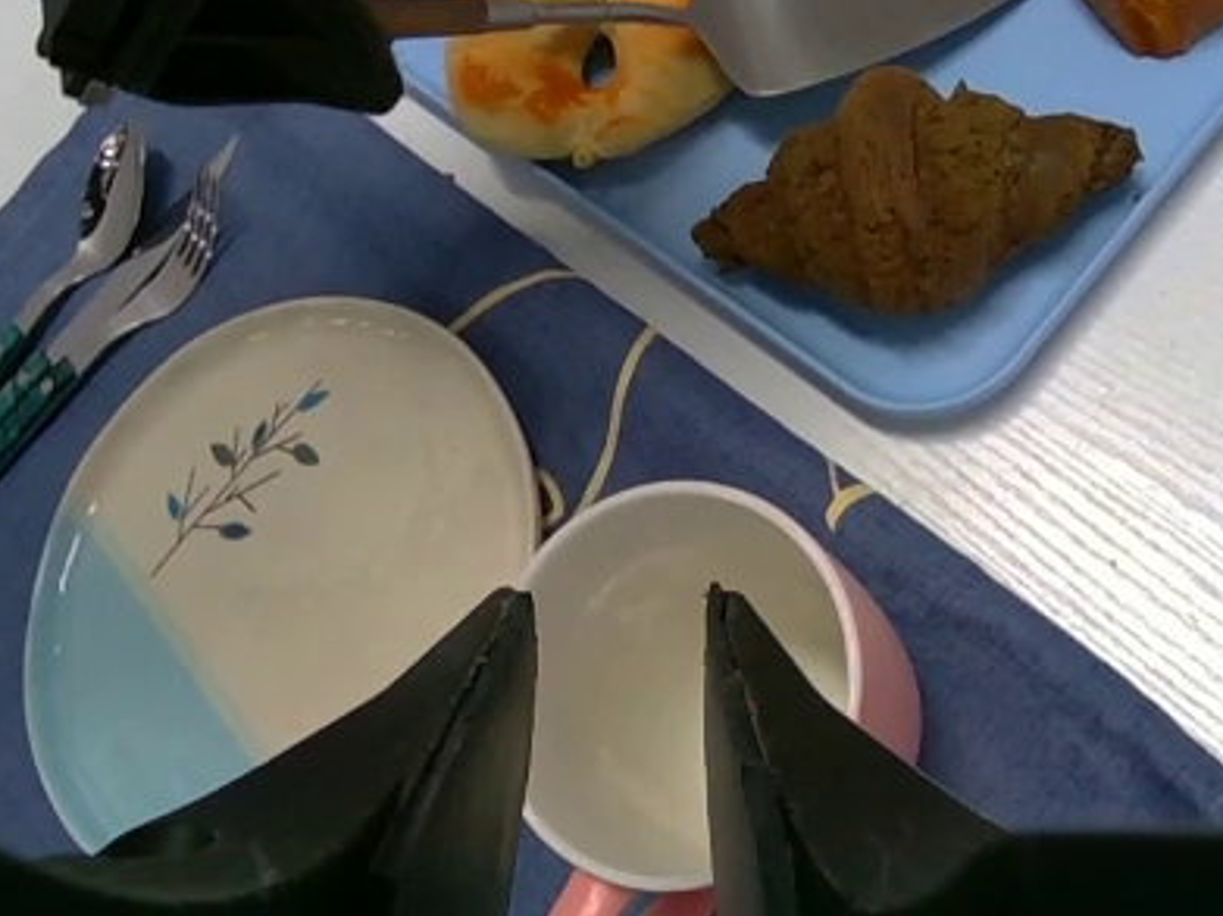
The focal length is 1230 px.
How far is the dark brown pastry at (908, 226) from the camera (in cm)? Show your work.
Actual span ≈ 6.0 cm
Opposite edges: (887, 311), (942, 99)
Apparent span = √((942 − 887)² + (311 − 99)²) = 219 px
Depth = focal length × actual span ÷ apparent span = 1230 × 6.0 ÷ 219 = 33.7 cm
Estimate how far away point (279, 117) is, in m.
0.486
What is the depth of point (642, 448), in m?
0.372
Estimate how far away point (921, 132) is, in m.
0.326
